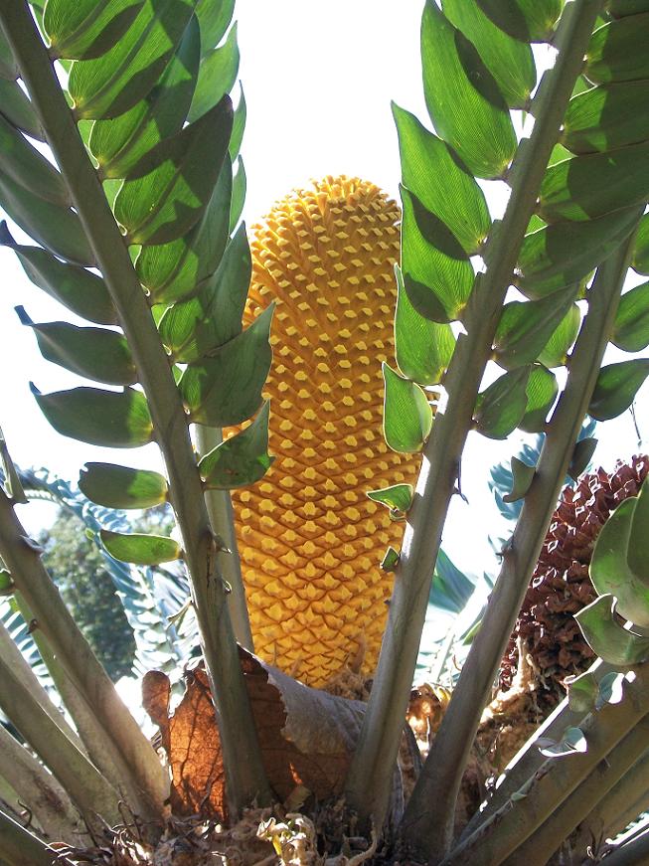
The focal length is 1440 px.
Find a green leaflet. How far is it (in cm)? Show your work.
Location: (150, 113)
Edges: (102, 173), (198, 26)
Apparent size = √((198 − 102)² + (173 − 26)²) = 176 px
Real size ≈ 12.3 cm
Distance from the camera = focal length × real size ÷ apparent size = 1440 × 12.3 ÷ 176 = 100.6 cm
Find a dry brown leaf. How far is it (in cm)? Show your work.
Location: (282, 731)
Edges: (161, 731), (400, 780)
Apparent size = √((400 − 161)² + (780 − 731)²) = 244 px
Real size ≈ 19.3 cm
Distance from the camera = focal length × real size ÷ apparent size = 1440 × 19.3 ÷ 244 = 113.9 cm
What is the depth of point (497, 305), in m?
1.08
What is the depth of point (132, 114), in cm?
101.2
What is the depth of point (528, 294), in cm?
108.7
